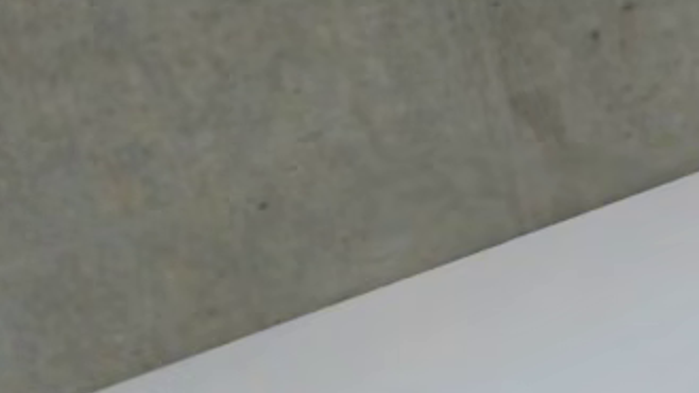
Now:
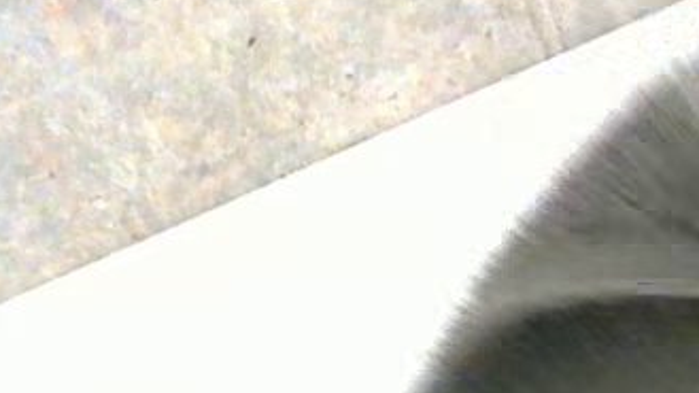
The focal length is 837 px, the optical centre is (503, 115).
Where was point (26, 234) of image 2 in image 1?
[51, 359]
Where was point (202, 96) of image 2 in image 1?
[216, 251]
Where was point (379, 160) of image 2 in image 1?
[363, 321]
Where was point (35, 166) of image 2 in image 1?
[66, 302]
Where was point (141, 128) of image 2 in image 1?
[161, 275]
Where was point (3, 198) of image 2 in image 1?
[35, 327]
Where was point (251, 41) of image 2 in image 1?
[263, 206]
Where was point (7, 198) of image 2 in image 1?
[38, 327]
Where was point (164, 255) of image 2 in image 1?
[169, 392]
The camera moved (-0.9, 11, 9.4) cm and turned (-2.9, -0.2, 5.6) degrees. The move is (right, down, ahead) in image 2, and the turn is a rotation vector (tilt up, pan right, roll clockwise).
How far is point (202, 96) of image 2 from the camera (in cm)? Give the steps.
In image 1: (216, 251)
Lens distortion: small
Corrected for the turn = (216, 251) rotated by (2.9, 0.2, -5.6) degrees = (234, 235)
Parallax in y = 235 − 96 = 139 px
Pixels from centre = 235 − 115 = 120 px
Depth = (focal length × move down − pixels from centre × move ahead) / parallax = (837 × 11 − 120 × 9.4) / 139 = (9207 − 1128) / 139 = 8079 / 139 = 58.1 cm
